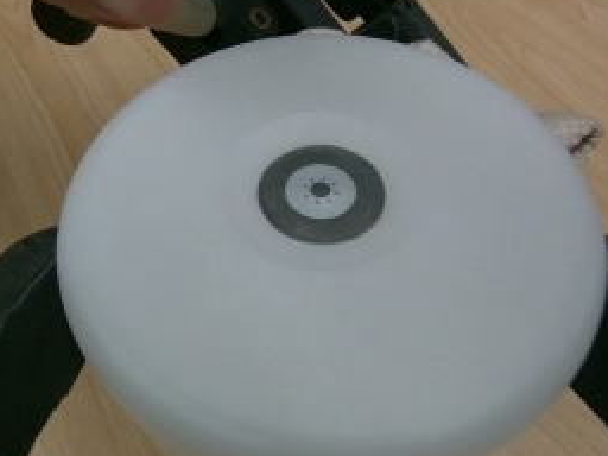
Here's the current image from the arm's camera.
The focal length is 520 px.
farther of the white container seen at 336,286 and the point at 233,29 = point at 233,29
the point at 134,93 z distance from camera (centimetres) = 27.7
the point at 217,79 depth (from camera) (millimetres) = 81
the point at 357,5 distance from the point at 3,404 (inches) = 5.2
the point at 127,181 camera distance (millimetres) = 71
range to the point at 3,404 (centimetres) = 6.2
